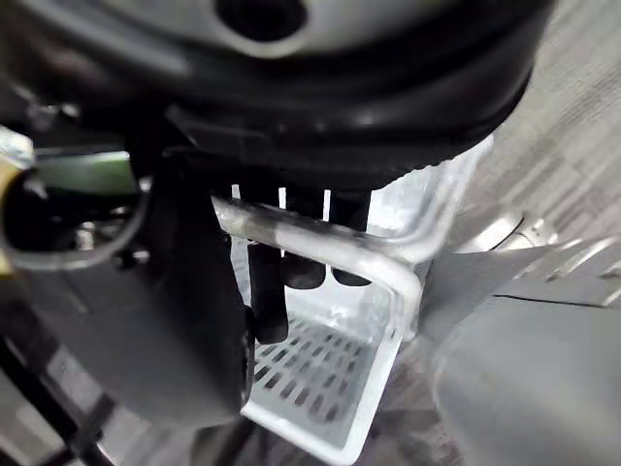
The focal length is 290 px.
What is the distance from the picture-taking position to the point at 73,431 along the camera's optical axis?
0.745m

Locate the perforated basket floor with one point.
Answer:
(310, 380)

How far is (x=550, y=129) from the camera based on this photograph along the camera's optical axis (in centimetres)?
56.6

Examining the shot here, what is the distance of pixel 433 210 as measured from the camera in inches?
4.48

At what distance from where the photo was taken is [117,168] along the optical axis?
0.047m

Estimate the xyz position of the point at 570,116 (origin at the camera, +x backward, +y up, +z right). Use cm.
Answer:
(-55.4, 23.0, 48.7)

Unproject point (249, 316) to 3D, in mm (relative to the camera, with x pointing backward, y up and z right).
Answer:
(-105, -28, -24)

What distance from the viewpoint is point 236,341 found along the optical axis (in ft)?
0.250

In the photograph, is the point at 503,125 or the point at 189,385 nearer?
the point at 189,385

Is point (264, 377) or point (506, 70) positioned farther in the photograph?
point (264, 377)

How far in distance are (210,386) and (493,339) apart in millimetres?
129

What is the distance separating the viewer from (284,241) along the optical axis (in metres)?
0.091

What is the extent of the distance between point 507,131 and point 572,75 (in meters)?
0.147

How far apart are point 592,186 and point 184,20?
2.476ft

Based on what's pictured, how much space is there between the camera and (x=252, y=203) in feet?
0.314

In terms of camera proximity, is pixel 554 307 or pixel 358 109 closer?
pixel 358 109

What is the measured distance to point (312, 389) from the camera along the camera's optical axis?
30.1 cm

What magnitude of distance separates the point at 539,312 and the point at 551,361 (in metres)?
0.029
